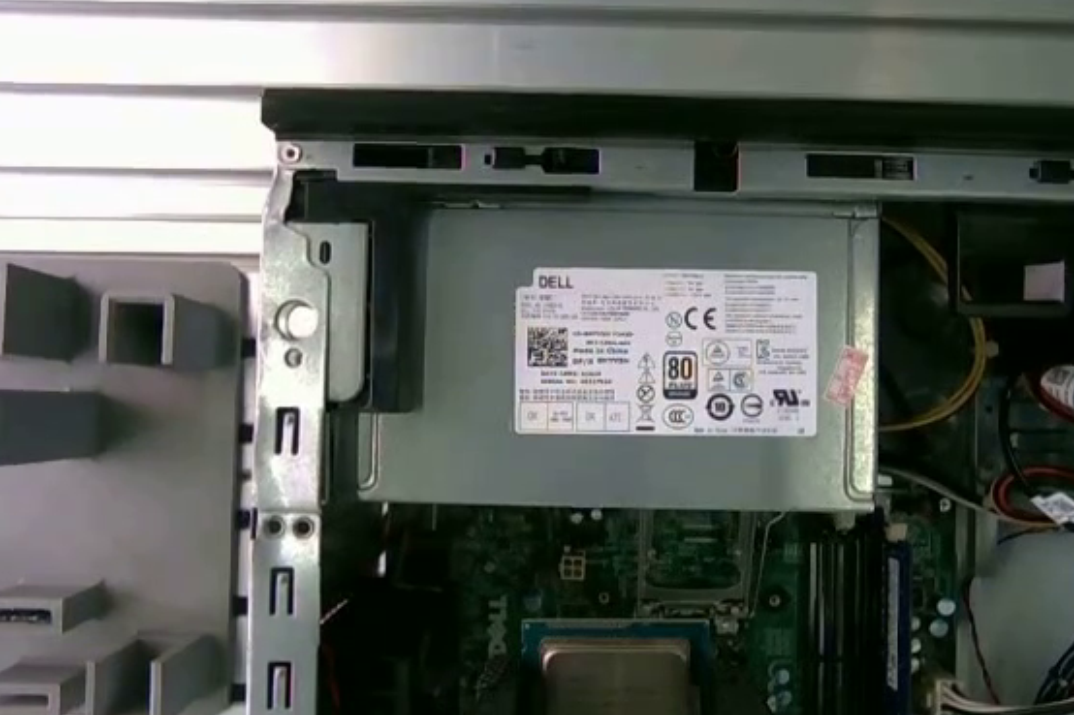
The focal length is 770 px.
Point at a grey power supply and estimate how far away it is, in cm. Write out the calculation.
Pixel: (631, 357)
Opposite edges: (423, 347), (873, 357)
Size in the image = sqrt((873 - 423)**2 + (357 - 347)**2) = 450 px
Actual size ~ 11.6 cm
Distance = focal length * actual size / size in the image = 770 * 11.6 / 450 = 19.8 cm
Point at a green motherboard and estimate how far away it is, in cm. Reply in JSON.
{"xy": [592, 572], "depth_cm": 33.7}
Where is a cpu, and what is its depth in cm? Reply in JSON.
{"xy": [615, 710], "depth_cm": 15.1}
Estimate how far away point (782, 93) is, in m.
0.362
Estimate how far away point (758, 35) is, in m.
0.362
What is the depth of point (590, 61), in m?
0.361
